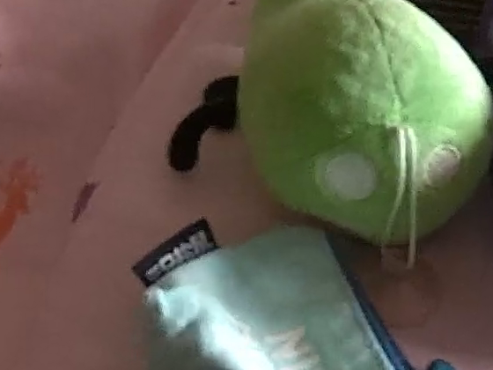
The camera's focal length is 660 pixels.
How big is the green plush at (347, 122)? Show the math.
Physical size ~ 7.1 cm
Edges: (293, 209), (418, 9)
Size in pixels = sqrt((418 - 293)**2 + (209 - 9)**2) = 236 px
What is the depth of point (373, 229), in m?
0.19
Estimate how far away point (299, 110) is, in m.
0.18
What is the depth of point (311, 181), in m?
0.18
